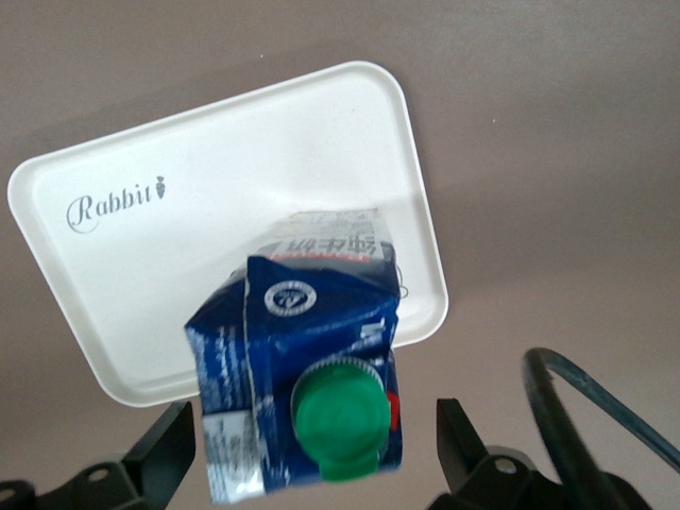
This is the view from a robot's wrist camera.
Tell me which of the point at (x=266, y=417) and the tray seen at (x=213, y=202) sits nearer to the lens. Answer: the point at (x=266, y=417)
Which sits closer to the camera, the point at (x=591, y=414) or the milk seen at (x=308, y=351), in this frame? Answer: the milk seen at (x=308, y=351)
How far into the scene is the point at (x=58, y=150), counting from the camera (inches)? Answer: ~11.9 inches
